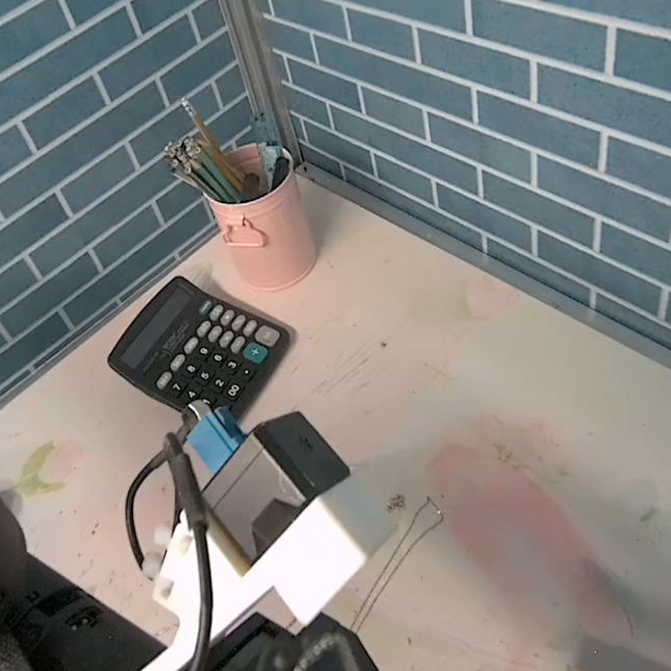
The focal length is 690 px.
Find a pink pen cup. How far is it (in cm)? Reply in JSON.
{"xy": [265, 229], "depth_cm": 68.4}
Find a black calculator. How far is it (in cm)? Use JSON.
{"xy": [196, 348], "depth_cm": 68.5}
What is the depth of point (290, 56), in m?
0.80
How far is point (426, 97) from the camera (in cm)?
66.0
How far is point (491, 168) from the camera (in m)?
0.65
